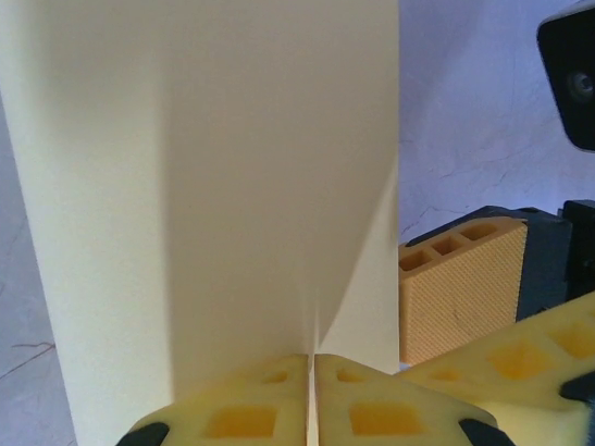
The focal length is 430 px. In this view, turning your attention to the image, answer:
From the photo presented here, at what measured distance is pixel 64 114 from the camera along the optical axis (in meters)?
0.079

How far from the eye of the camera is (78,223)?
0.085 m

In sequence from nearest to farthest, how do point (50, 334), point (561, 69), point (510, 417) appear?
point (510, 417), point (50, 334), point (561, 69)

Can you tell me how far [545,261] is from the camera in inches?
5.22

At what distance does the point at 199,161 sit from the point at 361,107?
0.045 m

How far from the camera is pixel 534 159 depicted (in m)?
0.313

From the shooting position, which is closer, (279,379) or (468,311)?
(279,379)

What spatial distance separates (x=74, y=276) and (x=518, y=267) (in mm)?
122

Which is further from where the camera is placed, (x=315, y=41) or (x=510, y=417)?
(x=315, y=41)

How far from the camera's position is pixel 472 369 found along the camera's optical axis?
0.087 meters

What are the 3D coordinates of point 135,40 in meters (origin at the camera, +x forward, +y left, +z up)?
(0.079, 0.030, 0.034)

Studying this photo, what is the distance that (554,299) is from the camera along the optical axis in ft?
0.449

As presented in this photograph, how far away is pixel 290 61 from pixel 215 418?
74 millimetres

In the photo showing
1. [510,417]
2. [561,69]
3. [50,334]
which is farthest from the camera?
[561,69]

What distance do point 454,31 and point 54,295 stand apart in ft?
0.668

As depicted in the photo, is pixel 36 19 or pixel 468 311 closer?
pixel 36 19

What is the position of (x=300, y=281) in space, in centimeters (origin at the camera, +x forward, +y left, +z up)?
(10.8, -0.1, -1.5)

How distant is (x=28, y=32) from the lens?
0.250 feet

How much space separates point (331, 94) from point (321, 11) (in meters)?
0.019

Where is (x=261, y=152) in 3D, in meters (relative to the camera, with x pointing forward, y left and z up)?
(0.096, 0.008, 0.016)

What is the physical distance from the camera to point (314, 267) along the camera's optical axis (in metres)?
0.110

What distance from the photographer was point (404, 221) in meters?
0.195

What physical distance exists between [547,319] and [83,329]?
10.1 cm
